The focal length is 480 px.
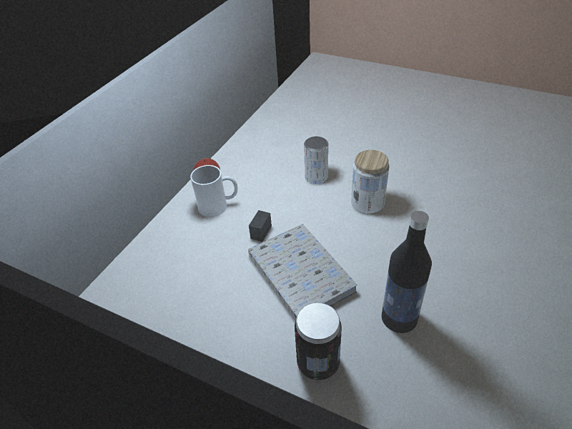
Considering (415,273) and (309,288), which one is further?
(309,288)

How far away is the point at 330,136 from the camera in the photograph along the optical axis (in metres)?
1.51

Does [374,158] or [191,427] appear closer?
[191,427]

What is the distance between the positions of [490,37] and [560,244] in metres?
0.80

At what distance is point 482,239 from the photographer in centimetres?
117.1

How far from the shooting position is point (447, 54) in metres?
1.70

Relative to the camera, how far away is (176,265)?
1159 millimetres

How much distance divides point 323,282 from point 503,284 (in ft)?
1.32

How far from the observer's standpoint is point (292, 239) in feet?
3.83

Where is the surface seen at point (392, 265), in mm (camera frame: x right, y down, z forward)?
(196, 95, 888)

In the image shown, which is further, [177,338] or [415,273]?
[177,338]

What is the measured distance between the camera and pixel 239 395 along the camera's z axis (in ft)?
1.18

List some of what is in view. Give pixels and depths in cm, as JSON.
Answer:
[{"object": "mug", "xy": [212, 191], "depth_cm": 121.8}, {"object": "bottle", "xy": [407, 278], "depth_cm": 87.3}, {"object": "jar", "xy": [318, 341], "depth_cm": 83.5}, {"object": "block", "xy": [260, 226], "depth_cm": 117.4}]

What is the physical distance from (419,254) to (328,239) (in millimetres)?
367

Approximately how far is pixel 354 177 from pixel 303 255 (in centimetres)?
24.1

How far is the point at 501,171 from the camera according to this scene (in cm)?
134.7

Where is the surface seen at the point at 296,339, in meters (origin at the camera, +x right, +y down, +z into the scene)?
(0.019, 0.227, 0.875)

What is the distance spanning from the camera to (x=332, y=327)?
84.8cm
